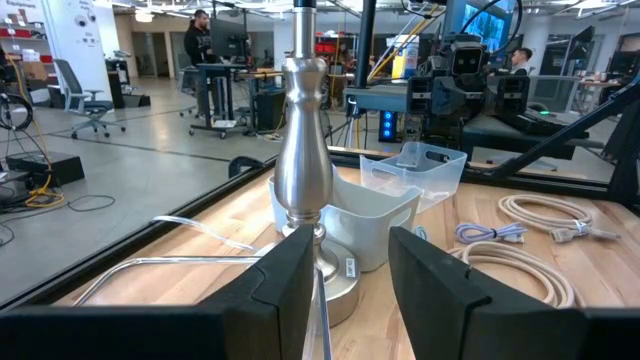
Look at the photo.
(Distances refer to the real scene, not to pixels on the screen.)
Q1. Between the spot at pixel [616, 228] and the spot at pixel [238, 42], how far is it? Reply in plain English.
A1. The distance from the spot at pixel [238, 42] to the spot at pixel [616, 228] is 377.8 cm.

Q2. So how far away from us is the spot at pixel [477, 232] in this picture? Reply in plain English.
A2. The range from the camera to the spot at pixel [477, 232] is 50.6 cm.

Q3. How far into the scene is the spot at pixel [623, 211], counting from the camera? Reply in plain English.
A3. The distance from the camera to the spot at pixel [623, 211] is 60.1 cm.

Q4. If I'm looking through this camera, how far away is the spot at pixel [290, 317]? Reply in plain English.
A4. The spot at pixel [290, 317] has a depth from the camera of 6.9 cm.

